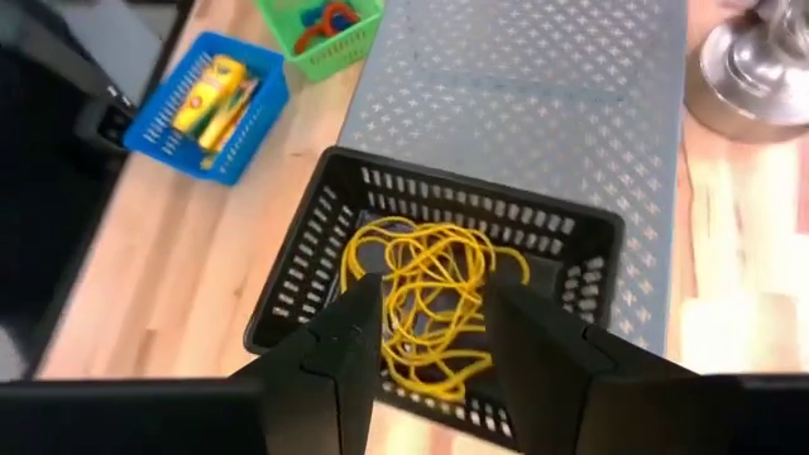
* **the black bin near column 436, row 310 depth from viewpoint:** 236 millimeters.
* **Image-frame vertical shift to point the jaws at the black bin near column 436, row 310:** Down.
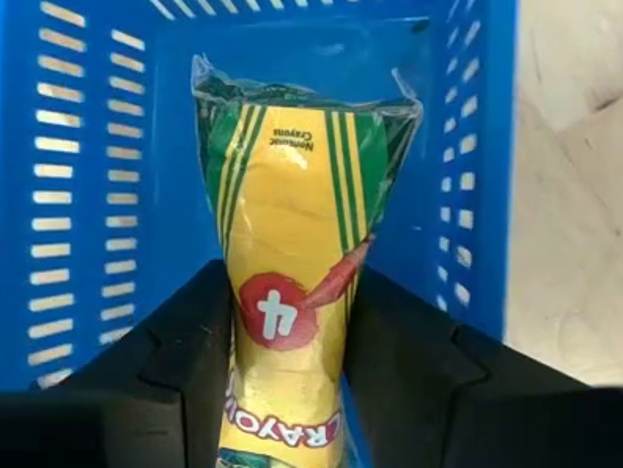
* **the yellow crayon pack near column 298, row 235 depth from viewpoint:** 80 millimeters.
* **Image-frame vertical shift to point the jaws at the blue bin near column 43, row 156:** Up.
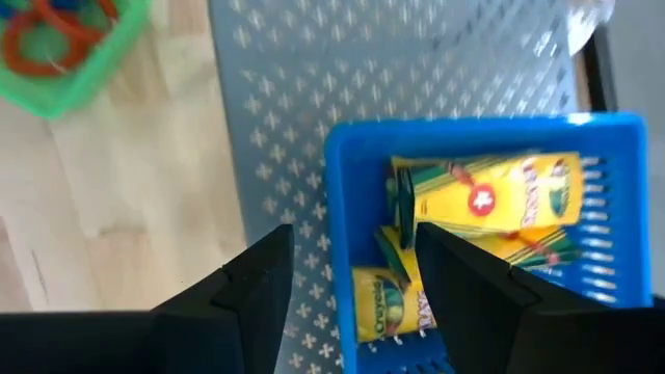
* **the blue bin near column 575, row 277 depth from viewpoint:** 177 millimeters.
* **Image-frame vertical shift to point the jaws at the blue bin near column 575, row 277:** Down.
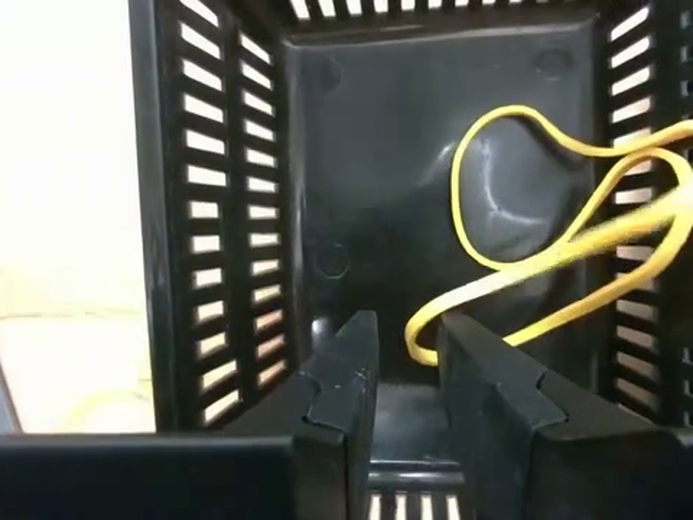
* **the black bin near column 215, row 217 depth from viewpoint:** 105 millimeters.
* **Image-frame vertical shift to point the jaws at the black bin near column 215, row 217:** Up.
